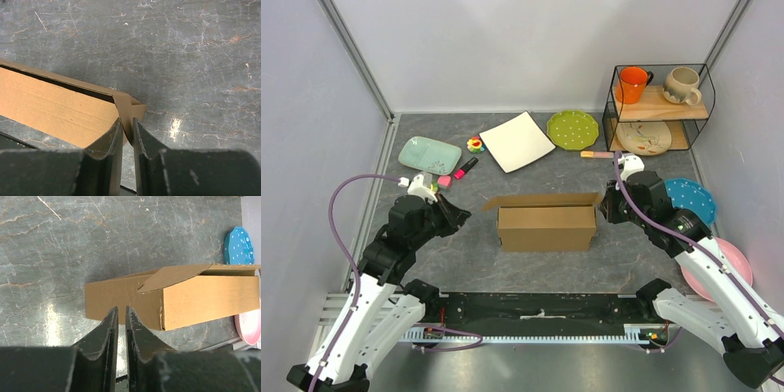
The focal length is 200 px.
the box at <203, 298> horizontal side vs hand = right
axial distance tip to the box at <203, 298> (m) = 0.070
